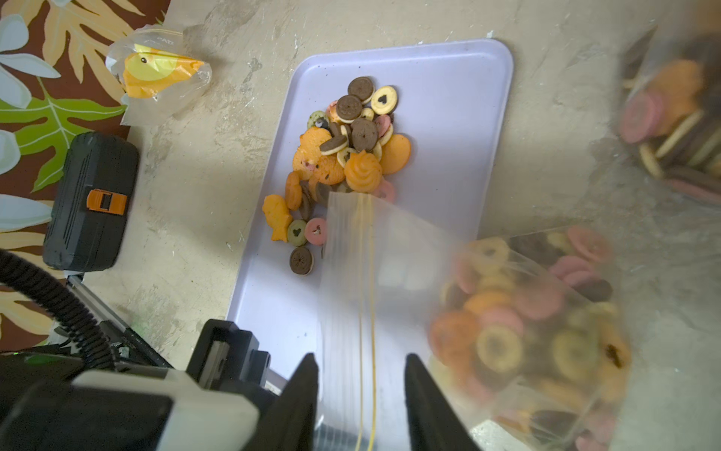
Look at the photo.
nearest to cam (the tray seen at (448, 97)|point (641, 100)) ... Point (641, 100)
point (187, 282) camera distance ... 0.396 m
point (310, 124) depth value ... 0.306 m
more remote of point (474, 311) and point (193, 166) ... Point (193, 166)
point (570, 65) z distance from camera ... 0.223 m
